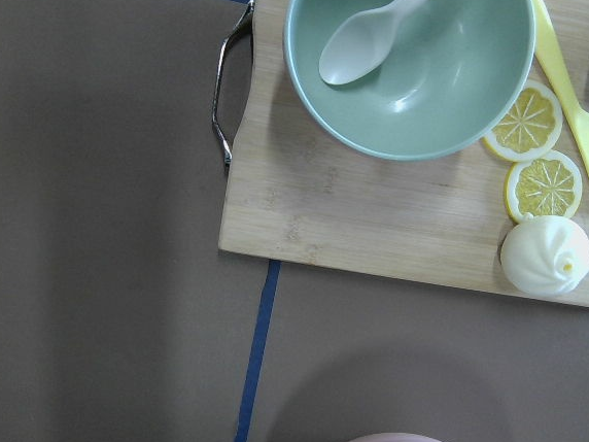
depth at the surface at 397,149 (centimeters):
27
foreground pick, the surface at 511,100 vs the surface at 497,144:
surface at 511,100
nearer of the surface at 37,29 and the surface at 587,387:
surface at 37,29
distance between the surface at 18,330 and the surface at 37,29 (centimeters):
21
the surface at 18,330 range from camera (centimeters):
34
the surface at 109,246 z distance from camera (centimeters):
34
